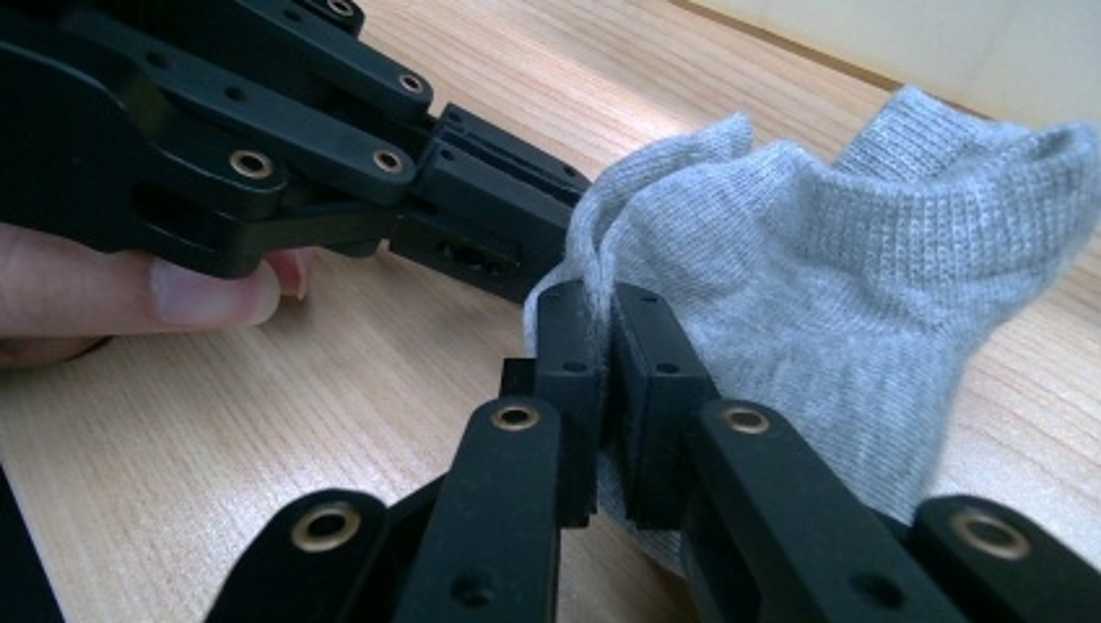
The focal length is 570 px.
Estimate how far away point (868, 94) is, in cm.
15.3
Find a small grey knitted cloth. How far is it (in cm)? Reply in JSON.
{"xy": [840, 273], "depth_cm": 8.3}
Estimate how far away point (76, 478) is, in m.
0.120
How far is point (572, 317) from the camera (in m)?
0.085
